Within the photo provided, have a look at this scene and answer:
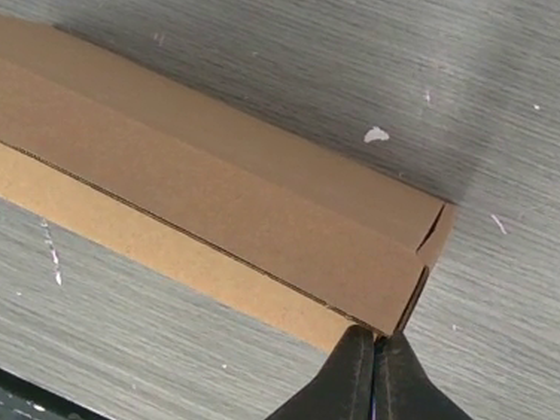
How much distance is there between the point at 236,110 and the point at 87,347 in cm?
15.2

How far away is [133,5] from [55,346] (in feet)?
0.58

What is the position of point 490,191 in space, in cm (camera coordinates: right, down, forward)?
(9.0, -0.8, 26.6)

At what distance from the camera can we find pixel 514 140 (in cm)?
26.0

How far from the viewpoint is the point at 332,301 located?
0.14m

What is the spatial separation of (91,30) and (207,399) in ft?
0.60

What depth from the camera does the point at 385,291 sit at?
0.14 meters

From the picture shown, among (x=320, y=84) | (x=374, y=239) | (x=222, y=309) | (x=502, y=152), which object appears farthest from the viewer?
(x=222, y=309)

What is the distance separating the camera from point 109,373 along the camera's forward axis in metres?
0.35

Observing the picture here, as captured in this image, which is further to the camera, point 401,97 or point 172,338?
point 172,338

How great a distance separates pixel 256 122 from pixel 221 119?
28 mm

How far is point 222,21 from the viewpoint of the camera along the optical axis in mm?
292

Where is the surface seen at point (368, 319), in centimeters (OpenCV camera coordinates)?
(1.9, 2.4, 13.8)

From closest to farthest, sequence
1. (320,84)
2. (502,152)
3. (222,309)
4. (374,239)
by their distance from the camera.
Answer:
(374,239) < (502,152) < (320,84) < (222,309)

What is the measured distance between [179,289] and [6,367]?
116 millimetres

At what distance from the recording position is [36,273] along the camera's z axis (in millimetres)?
348

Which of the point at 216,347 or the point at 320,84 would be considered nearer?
the point at 320,84

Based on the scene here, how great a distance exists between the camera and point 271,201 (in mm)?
156

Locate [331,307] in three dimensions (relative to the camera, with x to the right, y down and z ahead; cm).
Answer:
(1.2, 2.2, 14.2)

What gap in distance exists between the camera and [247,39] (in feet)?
0.95

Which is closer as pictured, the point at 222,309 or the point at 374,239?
the point at 374,239

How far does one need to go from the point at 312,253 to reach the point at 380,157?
14.0 centimetres

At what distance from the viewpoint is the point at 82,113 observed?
16.9cm
